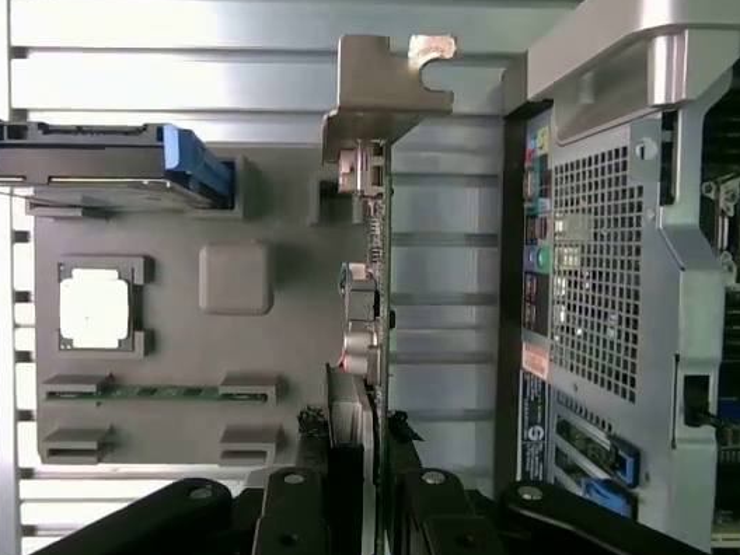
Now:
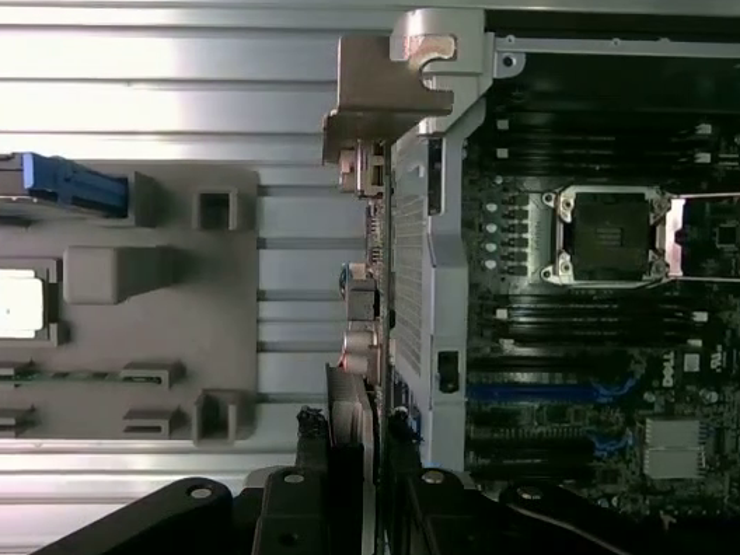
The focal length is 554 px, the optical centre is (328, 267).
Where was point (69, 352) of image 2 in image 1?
[154, 364]
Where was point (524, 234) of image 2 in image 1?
hidden
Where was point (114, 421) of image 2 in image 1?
[210, 444]
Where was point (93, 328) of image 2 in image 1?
[181, 337]
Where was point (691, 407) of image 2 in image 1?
out of view
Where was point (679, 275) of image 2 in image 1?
out of view
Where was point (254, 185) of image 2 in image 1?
hidden
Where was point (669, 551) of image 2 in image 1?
on the gripper
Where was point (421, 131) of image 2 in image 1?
[657, 100]
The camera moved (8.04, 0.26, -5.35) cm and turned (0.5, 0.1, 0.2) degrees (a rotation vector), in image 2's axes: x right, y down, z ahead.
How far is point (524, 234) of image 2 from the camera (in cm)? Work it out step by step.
Match in image 1: hidden, so can't triangulate
Estimated depth ≈ 40.4 cm
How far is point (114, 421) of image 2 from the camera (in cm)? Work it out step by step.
Match in image 1: (210, 444)
Lens distortion: small
Corrected for the turn = (210, 444) rotated by (-0.5, -0.1, -0.2) degrees = (209, 450)
Disparity in x = 209 - 114 = 95 px
Pixels from centre = 209 - 328 = -119 px
Depth = (focal length · move right - pixels from centre · move ahead) / disparity = (554 · 8.04 - (-119) · (-5.35)) / 95 = (4454.16 - 636.65) / 95 = 3817.51 / 95 = 40.2 cm
